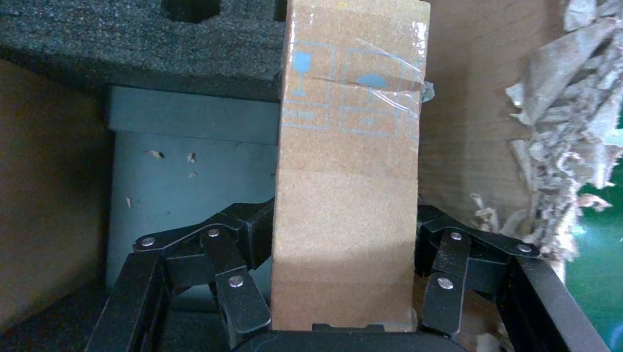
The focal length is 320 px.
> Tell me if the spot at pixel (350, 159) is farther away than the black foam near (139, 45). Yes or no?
No
